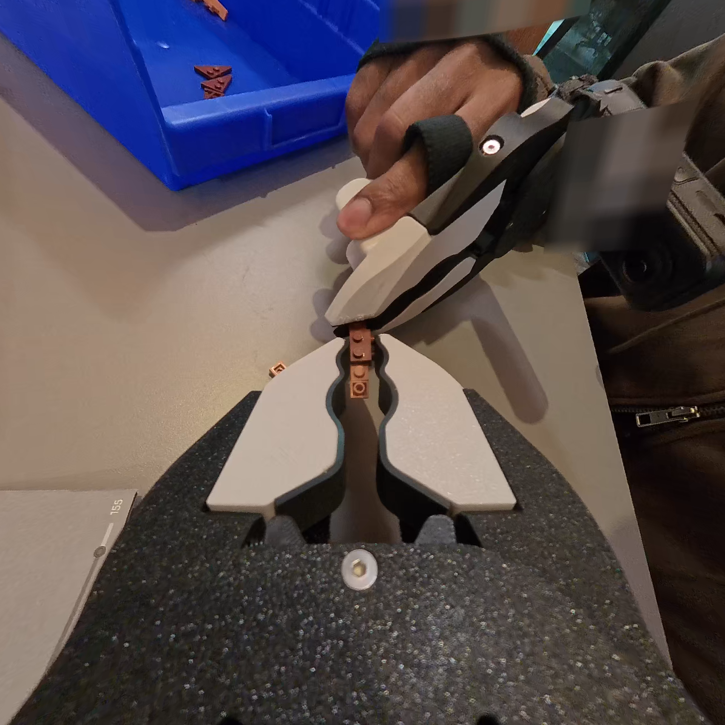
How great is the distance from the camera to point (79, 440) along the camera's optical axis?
12.5 centimetres

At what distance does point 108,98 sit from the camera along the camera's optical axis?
160 mm

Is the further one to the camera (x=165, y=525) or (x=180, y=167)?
(x=180, y=167)

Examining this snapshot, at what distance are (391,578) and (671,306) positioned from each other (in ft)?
0.57

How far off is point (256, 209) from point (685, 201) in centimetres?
22.6

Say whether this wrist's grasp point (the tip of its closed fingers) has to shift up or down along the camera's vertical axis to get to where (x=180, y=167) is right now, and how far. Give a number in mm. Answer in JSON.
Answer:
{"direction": "up", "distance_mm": 95}

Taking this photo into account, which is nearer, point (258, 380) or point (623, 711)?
point (623, 711)

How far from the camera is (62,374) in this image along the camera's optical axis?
5.19 inches

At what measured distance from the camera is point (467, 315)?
0.776 feet

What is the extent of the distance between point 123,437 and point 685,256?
246 millimetres

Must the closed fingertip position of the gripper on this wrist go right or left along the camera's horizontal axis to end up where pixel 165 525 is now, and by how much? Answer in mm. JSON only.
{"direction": "left", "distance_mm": 38}

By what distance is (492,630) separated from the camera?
0.04 m

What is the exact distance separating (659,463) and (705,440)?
0.03 meters

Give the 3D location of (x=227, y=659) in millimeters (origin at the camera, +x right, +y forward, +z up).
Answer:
(-18, 41, -40)

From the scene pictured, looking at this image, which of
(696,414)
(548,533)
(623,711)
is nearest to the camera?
(623,711)

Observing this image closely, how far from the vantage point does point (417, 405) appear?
0.09 m

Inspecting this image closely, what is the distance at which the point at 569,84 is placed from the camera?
153mm

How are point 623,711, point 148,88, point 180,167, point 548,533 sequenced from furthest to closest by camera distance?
point 180,167 > point 148,88 > point 548,533 > point 623,711

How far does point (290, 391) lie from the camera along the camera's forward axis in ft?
0.31

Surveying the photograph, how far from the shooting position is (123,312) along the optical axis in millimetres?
152

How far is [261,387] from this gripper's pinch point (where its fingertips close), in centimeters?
5.9

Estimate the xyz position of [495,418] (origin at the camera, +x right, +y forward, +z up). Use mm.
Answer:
(37, 84, -16)

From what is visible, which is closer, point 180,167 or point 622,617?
point 622,617

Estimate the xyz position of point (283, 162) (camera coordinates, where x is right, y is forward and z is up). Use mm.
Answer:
(-62, 239, 157)

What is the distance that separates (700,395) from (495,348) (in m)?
0.13

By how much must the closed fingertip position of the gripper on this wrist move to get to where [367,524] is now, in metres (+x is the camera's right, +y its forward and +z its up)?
(0.003, 0.004, -0.088)
